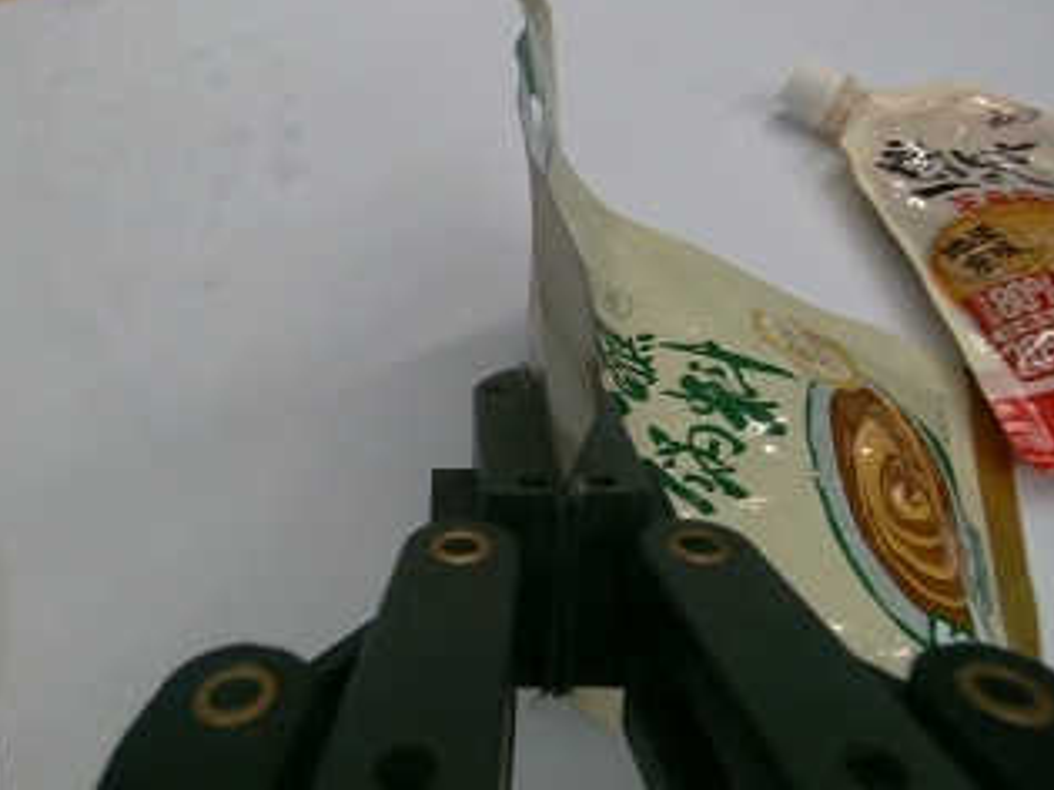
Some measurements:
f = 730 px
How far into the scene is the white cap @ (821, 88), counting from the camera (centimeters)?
24.9 cm
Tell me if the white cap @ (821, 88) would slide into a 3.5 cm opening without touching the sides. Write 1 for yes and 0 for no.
1
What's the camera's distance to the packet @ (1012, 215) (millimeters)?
211 mm
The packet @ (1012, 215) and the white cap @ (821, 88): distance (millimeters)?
75 mm
